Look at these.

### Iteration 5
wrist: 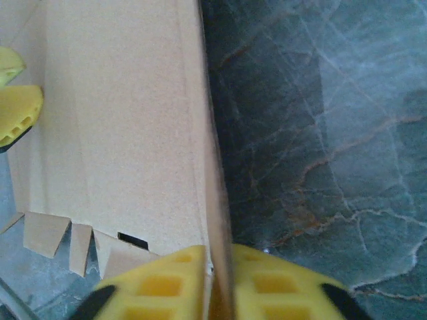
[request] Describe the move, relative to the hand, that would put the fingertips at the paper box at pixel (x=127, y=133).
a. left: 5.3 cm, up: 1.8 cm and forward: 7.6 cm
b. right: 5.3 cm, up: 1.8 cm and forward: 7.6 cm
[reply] a

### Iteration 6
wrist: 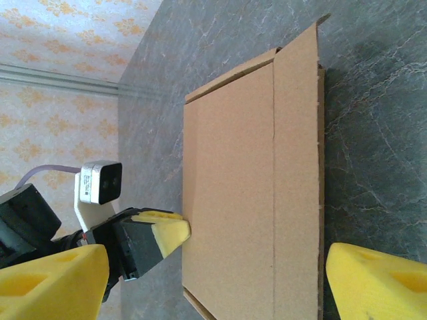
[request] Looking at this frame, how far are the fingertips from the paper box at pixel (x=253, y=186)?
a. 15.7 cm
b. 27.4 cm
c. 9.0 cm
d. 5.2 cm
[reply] c
